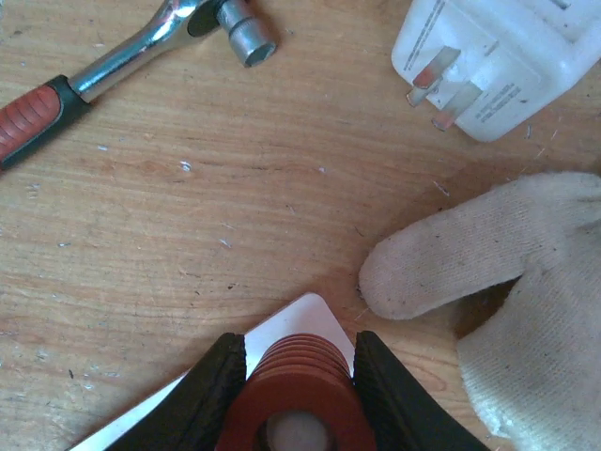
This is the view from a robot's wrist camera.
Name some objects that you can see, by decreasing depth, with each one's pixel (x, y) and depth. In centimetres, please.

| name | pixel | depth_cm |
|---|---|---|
| ratchet socket wrench | [36, 117] | 13.9 |
| white power adapter | [486, 67] | 11.9 |
| white fabric glove | [531, 373] | 11.8 |

